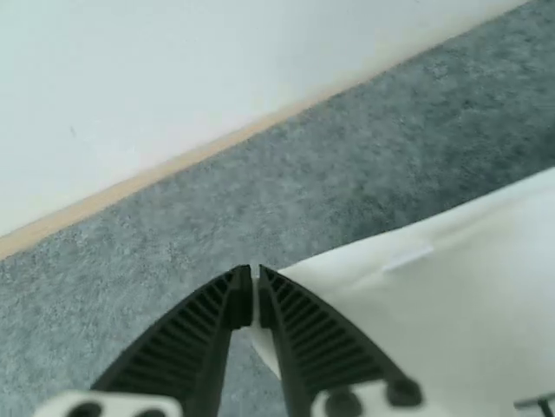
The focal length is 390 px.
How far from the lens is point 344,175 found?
238 millimetres

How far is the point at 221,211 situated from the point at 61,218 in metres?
0.147

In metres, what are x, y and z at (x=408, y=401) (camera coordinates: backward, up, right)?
(-0.072, -0.035, 0.024)

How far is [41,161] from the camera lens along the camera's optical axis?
0.284 metres

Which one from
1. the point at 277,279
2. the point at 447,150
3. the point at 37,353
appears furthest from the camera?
the point at 37,353

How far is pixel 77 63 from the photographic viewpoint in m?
0.228

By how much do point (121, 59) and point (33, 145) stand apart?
0.320ft

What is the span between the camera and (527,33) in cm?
23.0

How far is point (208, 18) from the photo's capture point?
0.220 meters

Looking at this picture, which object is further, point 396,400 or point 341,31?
point 341,31

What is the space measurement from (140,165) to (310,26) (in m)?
0.159

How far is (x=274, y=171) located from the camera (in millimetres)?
257

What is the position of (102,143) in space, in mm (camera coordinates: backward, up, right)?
(-280, 47, -124)

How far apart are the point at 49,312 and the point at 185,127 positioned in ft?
0.537

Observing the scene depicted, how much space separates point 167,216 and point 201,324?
185mm

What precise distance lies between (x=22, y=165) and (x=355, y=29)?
249 millimetres

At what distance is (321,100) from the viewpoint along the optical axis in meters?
0.267

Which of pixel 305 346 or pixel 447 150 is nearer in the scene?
pixel 305 346

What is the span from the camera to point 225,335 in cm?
10.8

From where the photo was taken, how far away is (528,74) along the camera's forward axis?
22.0 cm

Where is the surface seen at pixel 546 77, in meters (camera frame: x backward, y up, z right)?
(-0.216, 0.073, 0.149)

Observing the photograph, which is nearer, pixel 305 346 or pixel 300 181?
pixel 305 346

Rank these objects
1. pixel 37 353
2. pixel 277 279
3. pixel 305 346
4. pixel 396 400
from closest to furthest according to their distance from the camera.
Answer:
pixel 396 400, pixel 305 346, pixel 277 279, pixel 37 353
